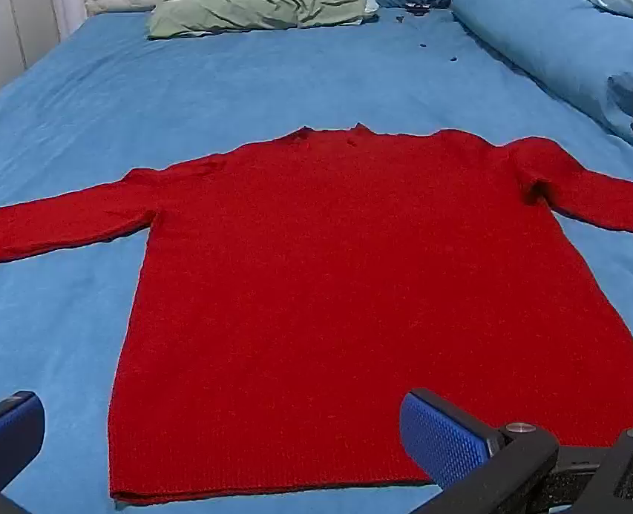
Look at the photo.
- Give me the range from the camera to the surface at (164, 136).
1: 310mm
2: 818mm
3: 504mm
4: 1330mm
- 2
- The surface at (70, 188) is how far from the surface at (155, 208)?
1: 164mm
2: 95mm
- 1
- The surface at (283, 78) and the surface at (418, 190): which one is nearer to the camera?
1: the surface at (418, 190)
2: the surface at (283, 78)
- 1
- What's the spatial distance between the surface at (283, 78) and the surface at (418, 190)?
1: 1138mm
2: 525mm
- 2
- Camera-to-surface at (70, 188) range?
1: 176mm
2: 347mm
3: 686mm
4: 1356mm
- 3
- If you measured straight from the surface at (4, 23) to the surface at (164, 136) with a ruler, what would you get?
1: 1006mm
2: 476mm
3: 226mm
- 1
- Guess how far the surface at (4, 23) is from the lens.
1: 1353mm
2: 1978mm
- 1
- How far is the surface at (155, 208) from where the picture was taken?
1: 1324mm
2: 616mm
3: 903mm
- 2
